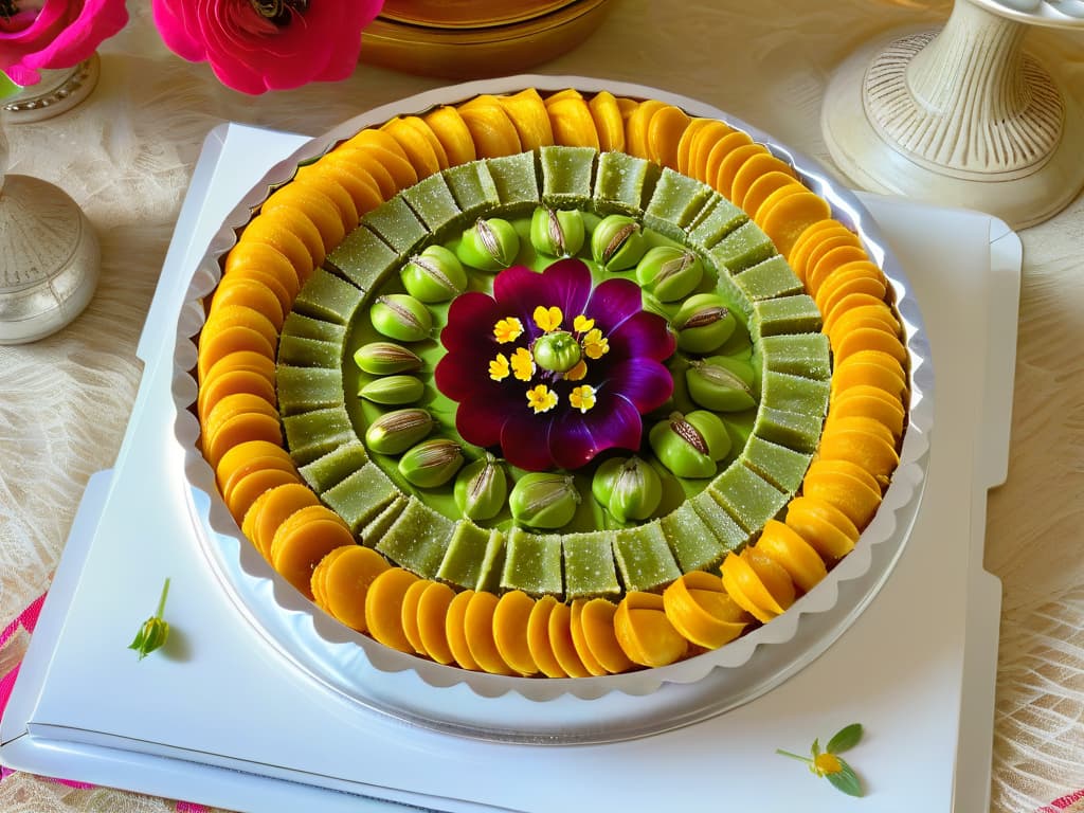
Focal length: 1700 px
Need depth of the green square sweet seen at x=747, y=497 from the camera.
0.607 m.
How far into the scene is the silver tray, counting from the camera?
0.567 m.
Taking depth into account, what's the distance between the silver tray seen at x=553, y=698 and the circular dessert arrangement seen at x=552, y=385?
0.121 m.
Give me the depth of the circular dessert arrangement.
0.626 m.
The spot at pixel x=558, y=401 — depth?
0.623 m.
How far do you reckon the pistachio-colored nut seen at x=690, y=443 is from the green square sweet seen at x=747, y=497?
0.029 m.
